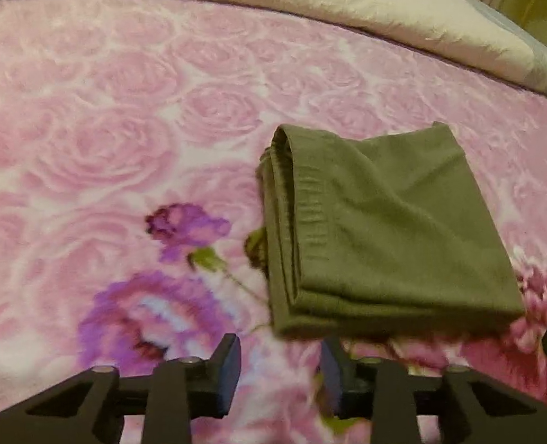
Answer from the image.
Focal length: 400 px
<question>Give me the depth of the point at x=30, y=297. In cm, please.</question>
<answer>21.4 centimetres</answer>
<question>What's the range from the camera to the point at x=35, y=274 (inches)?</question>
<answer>8.9 inches</answer>
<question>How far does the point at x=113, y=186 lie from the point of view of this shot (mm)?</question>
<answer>297 millimetres</answer>
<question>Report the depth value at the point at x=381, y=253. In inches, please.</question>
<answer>10.4 inches</answer>
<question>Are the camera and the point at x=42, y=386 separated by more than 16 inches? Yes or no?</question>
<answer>no</answer>
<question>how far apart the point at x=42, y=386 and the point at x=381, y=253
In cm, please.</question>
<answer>23.3 centimetres</answer>
